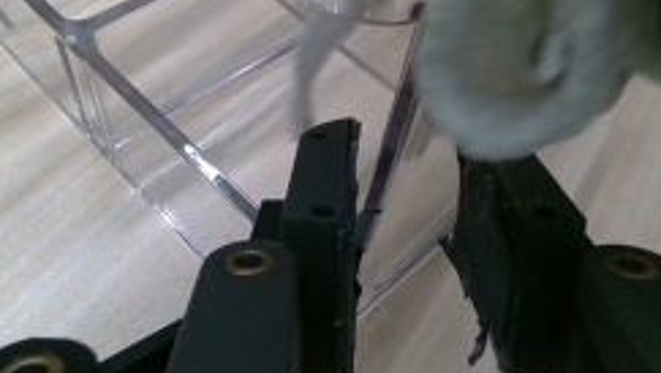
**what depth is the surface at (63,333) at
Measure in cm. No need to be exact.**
13 centimetres

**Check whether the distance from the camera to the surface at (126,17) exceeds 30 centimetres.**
no

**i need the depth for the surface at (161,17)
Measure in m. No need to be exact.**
0.20 metres

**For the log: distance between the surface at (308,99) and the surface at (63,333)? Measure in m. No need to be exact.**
0.09 metres

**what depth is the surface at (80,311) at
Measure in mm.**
138 millimetres

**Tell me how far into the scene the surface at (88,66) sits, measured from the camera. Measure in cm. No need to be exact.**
18 centimetres

